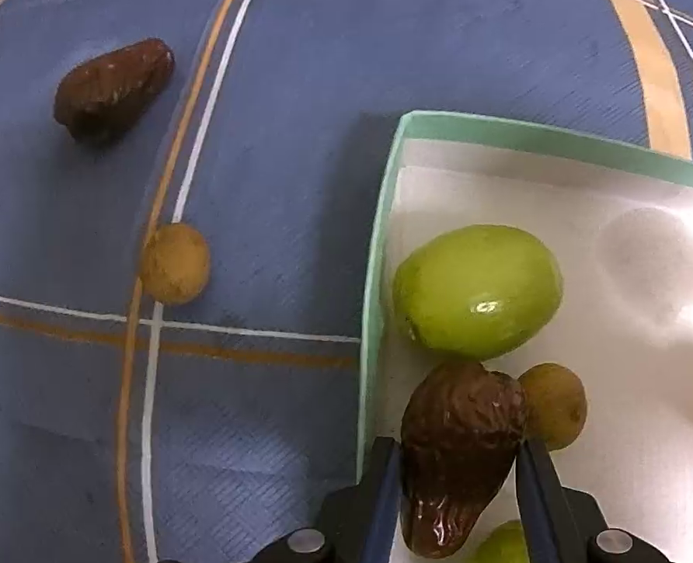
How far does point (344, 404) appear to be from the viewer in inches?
5.79

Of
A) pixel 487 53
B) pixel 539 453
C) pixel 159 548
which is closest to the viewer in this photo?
pixel 539 453

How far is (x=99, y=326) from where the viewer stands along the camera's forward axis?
15.5cm

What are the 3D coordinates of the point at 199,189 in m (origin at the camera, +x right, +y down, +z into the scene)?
(-0.056, -0.035, 0.171)

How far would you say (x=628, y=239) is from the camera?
0.163m

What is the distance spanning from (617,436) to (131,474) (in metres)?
0.167

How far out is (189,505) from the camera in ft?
0.448

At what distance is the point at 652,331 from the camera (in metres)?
0.151

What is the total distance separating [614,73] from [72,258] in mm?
249

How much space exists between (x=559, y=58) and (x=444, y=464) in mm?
187

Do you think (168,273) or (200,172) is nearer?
(168,273)

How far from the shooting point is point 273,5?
20.0 cm

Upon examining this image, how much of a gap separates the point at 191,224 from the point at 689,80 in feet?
0.824

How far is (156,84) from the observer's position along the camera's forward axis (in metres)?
0.180

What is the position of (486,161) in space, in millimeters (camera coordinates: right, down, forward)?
(49, -44, 163)

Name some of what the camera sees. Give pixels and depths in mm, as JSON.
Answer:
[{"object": "wrinkly brown avocado", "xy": [457, 463], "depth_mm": 107}, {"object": "table", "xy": [367, 36], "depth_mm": 193}]

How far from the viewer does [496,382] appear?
114 mm

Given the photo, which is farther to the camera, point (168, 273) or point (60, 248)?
point (60, 248)
